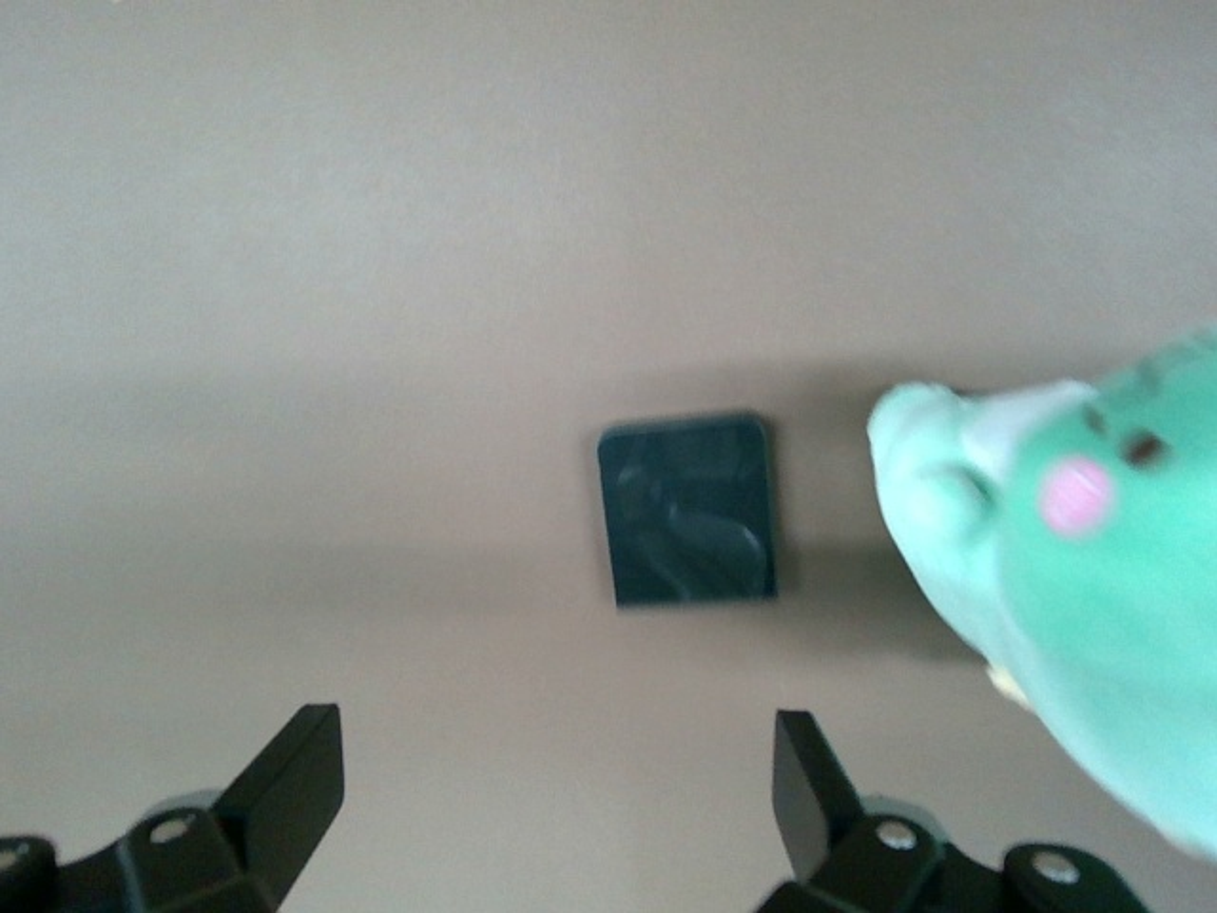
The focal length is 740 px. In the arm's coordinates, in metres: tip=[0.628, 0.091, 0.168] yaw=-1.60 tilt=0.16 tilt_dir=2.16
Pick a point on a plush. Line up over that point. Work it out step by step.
Plush: pixel (1086, 592)
Where the gripper would land: (634, 515)
Offset right in the picture: about 0.115 m
Offset up in the picture: about 0.027 m (measured in the arm's xy plane; from this camera angle, the point appears below the landing spot)
Picture right, in the arm's axes = (cos(yaw), sin(yaw)) = (cos(-1.60), sin(-1.60)) = (-0.029, -1.000)
Picture up, in the arm's axes = (-sin(yaw), cos(yaw)) = (1.000, -0.029)
Move = offset right * picture right + offset up * picture up = 0.115 * (-0.029, -1.000) + 0.027 * (1.000, -0.029) = (0.024, -0.116) m
Goal = tip + move = (0.628, 0.091) + (0.024, -0.116) = (0.652, -0.025) m
Length of the move = sqrt(0.024^2 + (-0.116)^2) = 0.118 m
Already lined up (within 0.02 m)? 0.118 >= 0.02, so no
